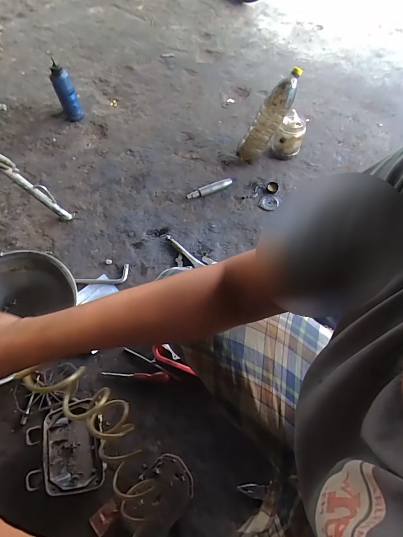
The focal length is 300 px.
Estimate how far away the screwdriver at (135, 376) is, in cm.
79.3
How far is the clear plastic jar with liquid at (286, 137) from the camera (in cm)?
110.8
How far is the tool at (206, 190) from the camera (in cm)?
106.7
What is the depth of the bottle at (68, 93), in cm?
119.5
